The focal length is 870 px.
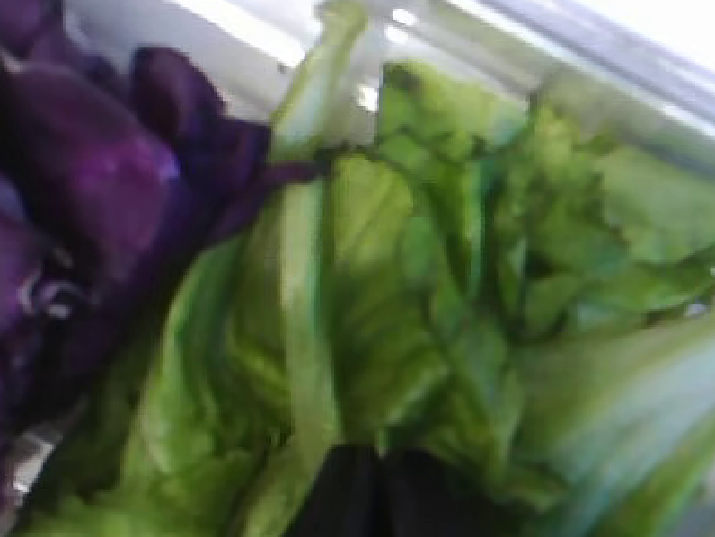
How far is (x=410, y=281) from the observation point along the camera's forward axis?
11.3cm

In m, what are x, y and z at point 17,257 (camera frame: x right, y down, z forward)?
(-0.039, -0.001, 0.104)

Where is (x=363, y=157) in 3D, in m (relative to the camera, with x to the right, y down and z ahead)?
(0.001, -0.015, 0.117)

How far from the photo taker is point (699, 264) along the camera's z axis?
0.12 metres

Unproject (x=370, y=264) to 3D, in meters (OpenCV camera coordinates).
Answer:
(0.002, 0.000, 0.114)

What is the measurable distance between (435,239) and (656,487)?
45 millimetres

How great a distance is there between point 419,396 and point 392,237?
0.068 feet

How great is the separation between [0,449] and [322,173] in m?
0.05

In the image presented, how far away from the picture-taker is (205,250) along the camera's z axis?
11.8cm

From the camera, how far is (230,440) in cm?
12.1

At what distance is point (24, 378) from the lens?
0.11m

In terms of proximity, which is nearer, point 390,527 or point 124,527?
point 390,527

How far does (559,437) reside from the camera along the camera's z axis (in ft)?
0.38

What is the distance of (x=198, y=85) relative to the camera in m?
0.11

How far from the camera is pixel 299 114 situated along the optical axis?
0.387 ft

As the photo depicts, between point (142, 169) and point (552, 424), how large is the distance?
6.2 centimetres

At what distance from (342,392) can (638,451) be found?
41 mm

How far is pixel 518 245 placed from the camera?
4.70 inches

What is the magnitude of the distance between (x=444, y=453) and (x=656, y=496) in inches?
1.19
